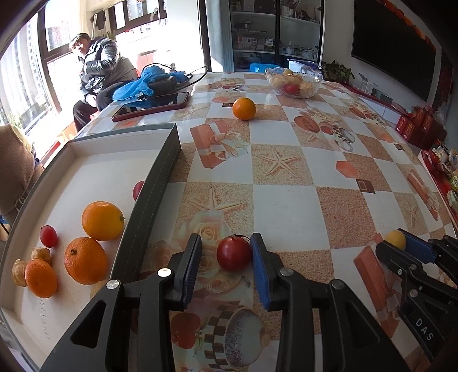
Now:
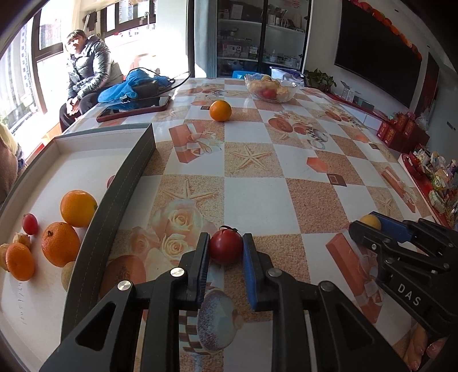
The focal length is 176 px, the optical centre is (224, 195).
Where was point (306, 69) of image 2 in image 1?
[324, 61]
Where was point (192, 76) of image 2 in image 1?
[209, 70]
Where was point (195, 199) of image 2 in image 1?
[223, 211]
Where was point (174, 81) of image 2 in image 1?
[191, 76]
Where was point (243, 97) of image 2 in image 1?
[265, 92]
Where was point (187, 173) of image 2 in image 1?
[213, 180]
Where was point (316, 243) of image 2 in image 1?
[345, 259]
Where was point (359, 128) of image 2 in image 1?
[383, 127]
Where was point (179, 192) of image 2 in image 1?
[204, 202]
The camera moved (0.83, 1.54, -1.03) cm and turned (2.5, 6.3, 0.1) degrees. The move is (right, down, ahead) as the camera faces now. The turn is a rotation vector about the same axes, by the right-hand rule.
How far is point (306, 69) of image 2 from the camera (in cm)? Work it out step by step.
In image 1: (324, 61)
Lens distortion: too large to triangulate
Depth ≈ 147.3 cm
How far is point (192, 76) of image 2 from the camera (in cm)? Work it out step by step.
In image 1: (209, 70)
Lens distortion: too large to triangulate
Depth ≈ 121.3 cm
